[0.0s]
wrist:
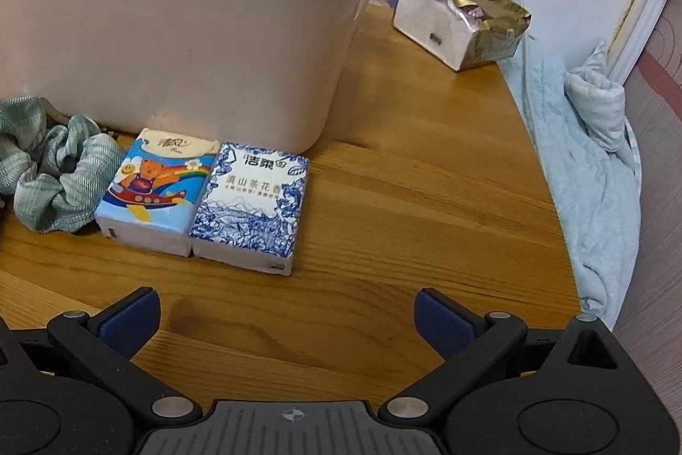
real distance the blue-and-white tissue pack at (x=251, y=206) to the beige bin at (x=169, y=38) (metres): 0.088
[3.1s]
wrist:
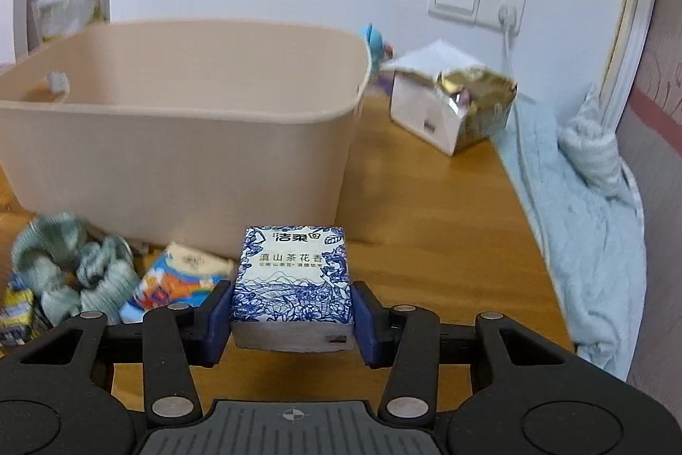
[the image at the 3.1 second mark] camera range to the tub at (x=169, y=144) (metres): 0.203
